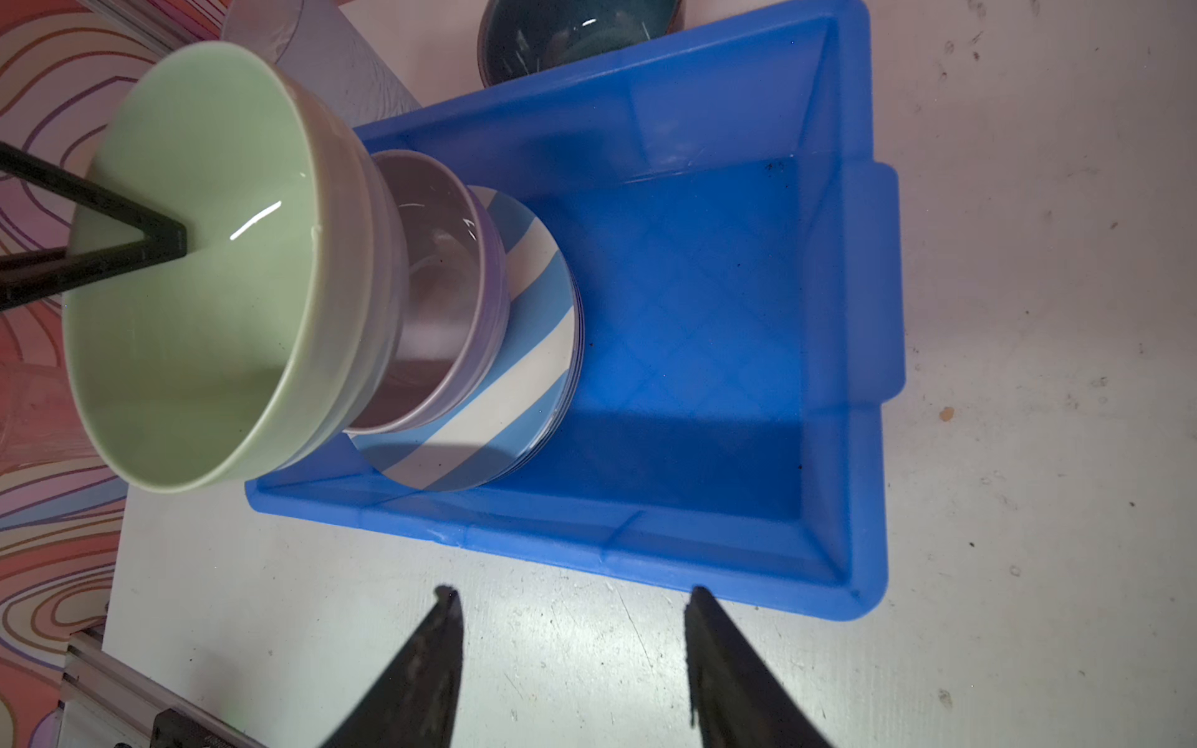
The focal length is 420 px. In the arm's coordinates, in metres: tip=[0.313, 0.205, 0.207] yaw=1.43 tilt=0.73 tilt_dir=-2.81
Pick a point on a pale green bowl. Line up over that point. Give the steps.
Pale green bowl: at (193, 292)
Spot straight below the gripper: (682, 505)
Gap right in the image ~ -0.212 m
Gap up in the image ~ 0.107 m
Image right, in the arm's axes = (cos(yaw), sin(yaw)) = (cos(1.43), sin(1.43)) = (0.140, 0.990)
Image up, in the arm's axes = (-sin(yaw), cos(yaw)) = (-0.990, 0.140)
Move = gap right * image right + gap up * image up = -0.212 * (0.140, 0.990) + 0.107 * (-0.990, 0.140) = (-0.136, -0.195) m
New position = tip + move = (0.313, 0.205) + (-0.136, -0.195) = (0.177, 0.010) m
Distance to move = sqrt((-0.136)**2 + (-0.195)**2) = 0.238 m
Lined up before moving (within 0.02 m)? 0.238 >= 0.02, so no
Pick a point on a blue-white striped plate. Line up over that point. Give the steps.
Blue-white striped plate: at (505, 403)
Spot straight below the gripper: (682, 505)
Gap right in the image ~ -0.106 m
Gap up in the image ~ 0.062 m
Image right, in the arm's axes = (cos(yaw), sin(yaw)) = (cos(1.43), sin(1.43)) = (0.140, 0.990)
Image up, in the arm's axes = (-sin(yaw), cos(yaw)) = (-0.990, 0.140)
Move = gap right * image right + gap up * image up = -0.106 * (0.140, 0.990) + 0.062 * (-0.990, 0.140) = (-0.076, -0.096) m
New position = tip + move = (0.313, 0.205) + (-0.076, -0.096) = (0.237, 0.109) m
Distance to move = sqrt((-0.076)**2 + (-0.096)**2) = 0.122 m
Lined up before moving (within 0.02 m)? 0.122 >= 0.02, so no
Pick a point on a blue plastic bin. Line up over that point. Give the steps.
Blue plastic bin: at (713, 323)
Spot straight below the gripper: (682, 505)
Gap right in the image ~ 0.025 m
Gap up in the image ~ 0.109 m
Image right, in the arm's axes = (cos(yaw), sin(yaw)) = (cos(1.43), sin(1.43)) = (0.140, 0.990)
Image up, in the arm's axes = (-sin(yaw), cos(yaw)) = (-0.990, 0.140)
Move = gap right * image right + gap up * image up = 0.025 * (0.140, 0.990) + 0.109 * (-0.990, 0.140) = (-0.104, 0.040) m
New position = tip + move = (0.313, 0.205) + (-0.104, 0.040) = (0.209, 0.245) m
Distance to move = sqrt((-0.104)**2 + 0.040**2) = 0.111 m
Lined up before moving (within 0.02 m)? 0.111 >= 0.02, so no
